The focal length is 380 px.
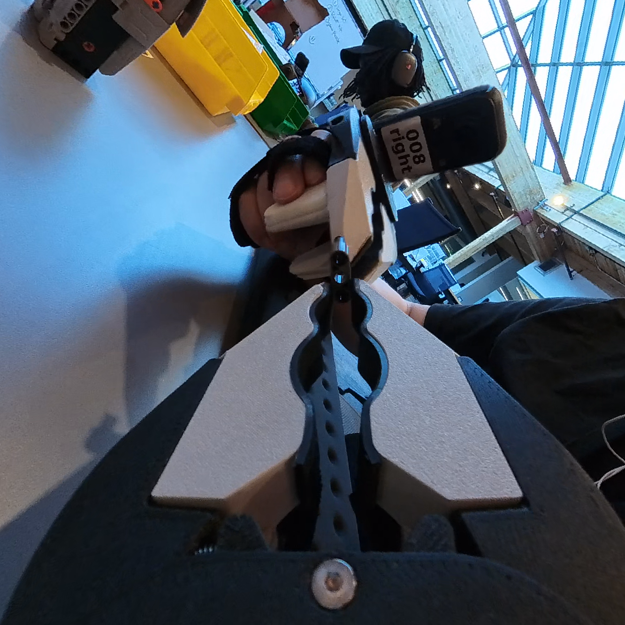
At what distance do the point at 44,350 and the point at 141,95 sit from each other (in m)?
0.32

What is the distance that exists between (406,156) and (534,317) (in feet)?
0.74

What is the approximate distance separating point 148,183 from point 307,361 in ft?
0.81

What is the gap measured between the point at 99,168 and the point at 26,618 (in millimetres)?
251

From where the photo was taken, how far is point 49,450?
0.425ft

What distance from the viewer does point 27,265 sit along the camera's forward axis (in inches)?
6.49

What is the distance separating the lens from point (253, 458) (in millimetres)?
72

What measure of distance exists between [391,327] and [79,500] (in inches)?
3.05

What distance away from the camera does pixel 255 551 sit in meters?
0.06

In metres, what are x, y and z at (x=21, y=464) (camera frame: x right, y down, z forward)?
(-0.086, 0.046, 0.121)

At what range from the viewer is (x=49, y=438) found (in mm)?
132

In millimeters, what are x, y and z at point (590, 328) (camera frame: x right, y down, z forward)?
(269, 16, 338)

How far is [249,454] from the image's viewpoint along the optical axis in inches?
2.86

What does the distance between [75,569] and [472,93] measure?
0.904ft

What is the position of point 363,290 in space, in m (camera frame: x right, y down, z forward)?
(0.018, -0.007, 0.124)

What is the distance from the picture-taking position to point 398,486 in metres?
0.07

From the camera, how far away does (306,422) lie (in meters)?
0.08

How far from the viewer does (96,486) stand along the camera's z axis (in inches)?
2.74
